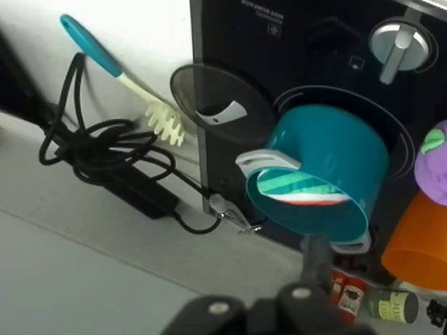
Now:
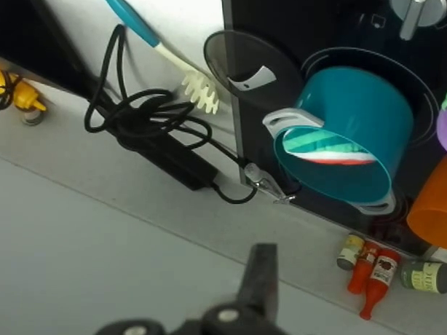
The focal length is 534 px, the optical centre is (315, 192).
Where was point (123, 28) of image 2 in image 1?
[82, 56]
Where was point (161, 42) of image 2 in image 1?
[124, 72]
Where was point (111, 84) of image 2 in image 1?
[68, 112]
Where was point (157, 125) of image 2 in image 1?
[119, 156]
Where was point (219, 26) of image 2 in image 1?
[188, 59]
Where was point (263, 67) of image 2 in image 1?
[233, 102]
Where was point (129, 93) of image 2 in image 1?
[87, 122]
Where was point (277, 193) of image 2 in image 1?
[243, 223]
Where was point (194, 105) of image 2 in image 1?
[158, 136]
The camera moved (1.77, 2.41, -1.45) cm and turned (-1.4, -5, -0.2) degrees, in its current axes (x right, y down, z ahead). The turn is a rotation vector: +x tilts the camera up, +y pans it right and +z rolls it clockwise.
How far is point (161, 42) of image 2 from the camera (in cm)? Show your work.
In image 1: (124, 72)
Lens distortion: small
Without the rotation = (124, 72) rotated by (1.4, 5, 0.2) degrees = (175, 61)
Disparity in y = 61 - 42 = 19 px
Pixels from centre = 61 - 192 = -131 px
Depth = (focal length · move down - pixels from centre · move ahead) / disparity = (534 · 2.41 - (-131) · (-1.45)) / 19 = (1286.94 - 189.95) / 19 = 1096.99 / 19 = 57.7 cm
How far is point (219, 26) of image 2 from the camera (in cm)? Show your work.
In image 1: (188, 59)
Lens distortion: small
Without the rotation = (188, 59) rotated by (1.4, 5, 0.2) degrees = (236, 47)
Disparity in y = 47 - 26 = 21 px
Pixels from centre = 47 - 192 = -145 px
Depth = (focal length · move down - pixels from centre · move ahead) / disparity = (534 · 2.41 - (-145) · (-1.45)) / 21 = (1286.94 - 210.25) / 21 = 1076.69 / 21 = 51.3 cm
